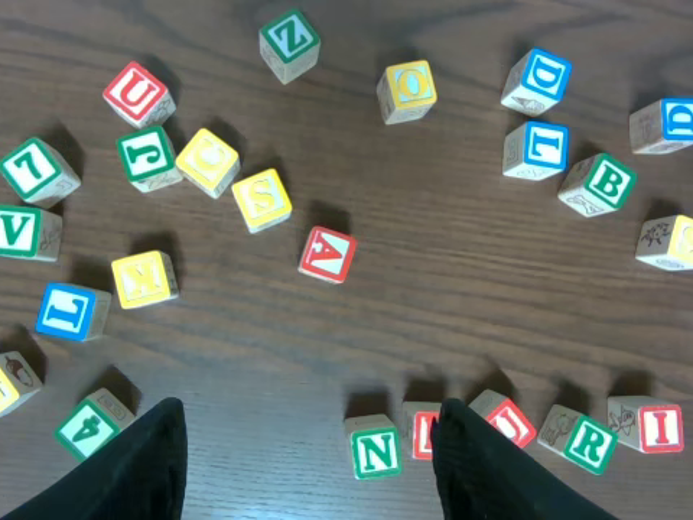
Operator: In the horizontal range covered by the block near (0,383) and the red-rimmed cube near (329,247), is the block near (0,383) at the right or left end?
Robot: left
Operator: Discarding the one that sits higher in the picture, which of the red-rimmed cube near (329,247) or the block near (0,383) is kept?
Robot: the block
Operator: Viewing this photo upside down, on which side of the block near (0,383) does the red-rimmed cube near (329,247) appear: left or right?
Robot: left
